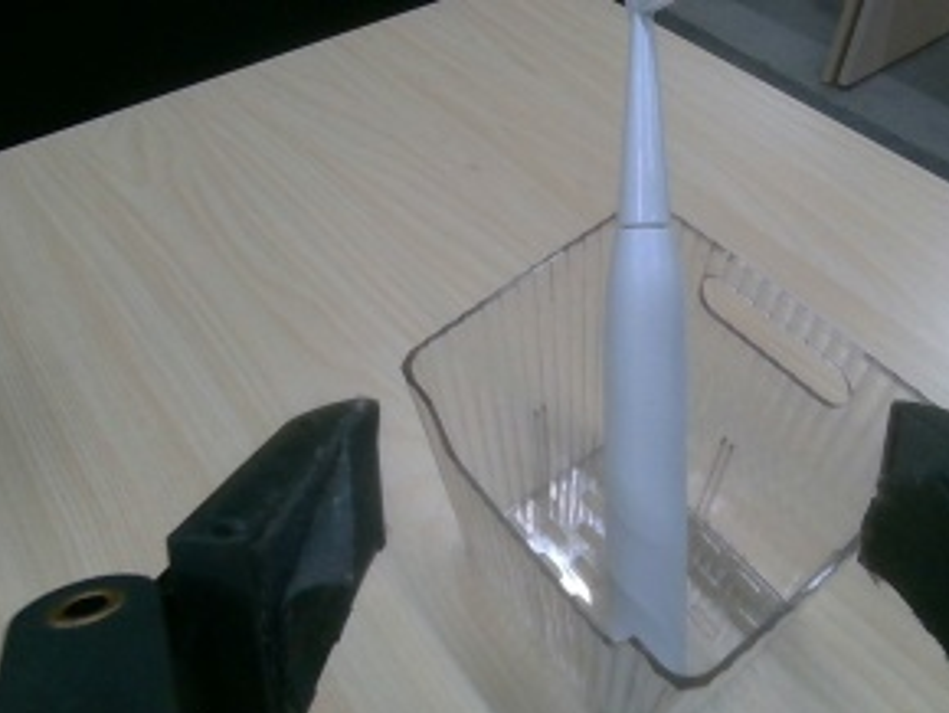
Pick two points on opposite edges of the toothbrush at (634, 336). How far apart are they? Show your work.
Physical size ≈ 2.1 cm
Edge pixels: (607, 336), (682, 336)
Size in the image = 682 − 607 = 75 px
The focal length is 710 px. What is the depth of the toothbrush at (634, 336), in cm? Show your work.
Distance = focal length × physical size ÷ size in the image = 710 × 2.1 ÷ 75 = 19.9 cm
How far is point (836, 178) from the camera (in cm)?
39.6
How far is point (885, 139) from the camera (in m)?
1.273
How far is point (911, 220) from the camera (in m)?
0.375
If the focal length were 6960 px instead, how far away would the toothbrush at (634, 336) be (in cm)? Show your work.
Distance = focal length × physical size ÷ size in the image = 6960 × 2.1 ÷ 75 = 194.9 cm
